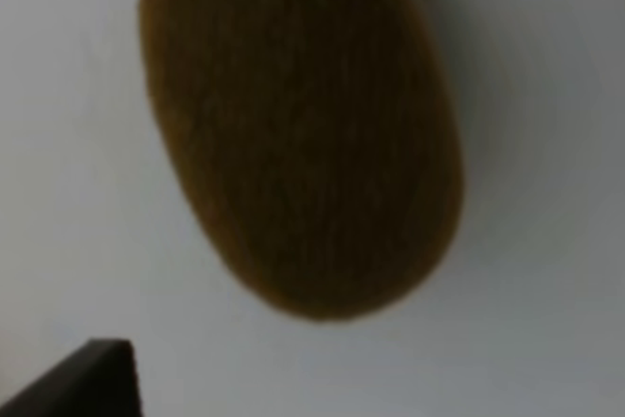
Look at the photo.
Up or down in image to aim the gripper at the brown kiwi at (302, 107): up
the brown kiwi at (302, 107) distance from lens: 5 in
